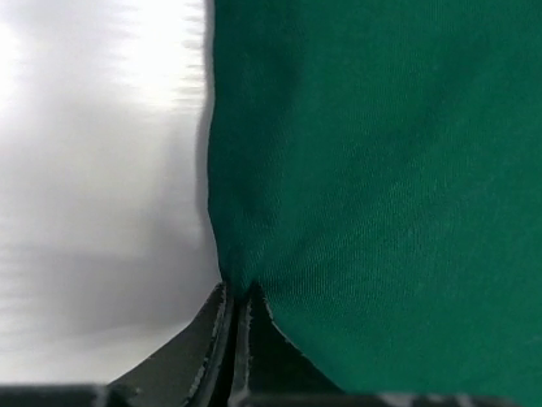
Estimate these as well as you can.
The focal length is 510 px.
The point at (393,83) — depth? (Unit: m) Leave out the unit.

0.152

what is distance between the green cloth at (432,151) and the point at (307,285)
(Unit: m) Leave out the unit.

0.058

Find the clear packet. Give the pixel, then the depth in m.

Not found.

Q: distance between the point at (324,35) and the point at (328,79)? (Unit: m) Leave out the unit.

0.012

